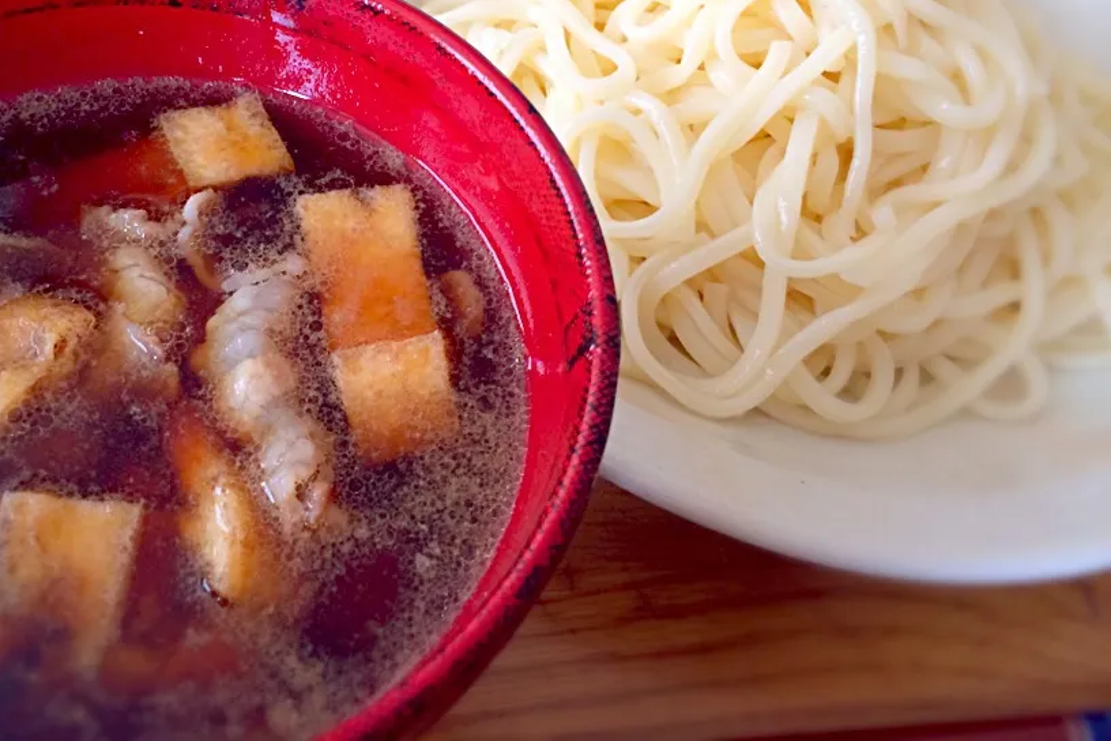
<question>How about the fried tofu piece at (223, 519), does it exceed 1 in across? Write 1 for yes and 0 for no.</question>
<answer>0</answer>
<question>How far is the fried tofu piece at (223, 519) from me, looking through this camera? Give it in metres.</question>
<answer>Its depth is about 0.263 m.</answer>
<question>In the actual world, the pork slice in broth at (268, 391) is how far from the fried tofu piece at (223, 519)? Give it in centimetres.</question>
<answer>Roughly 2.5 cm in a straight line.</answer>
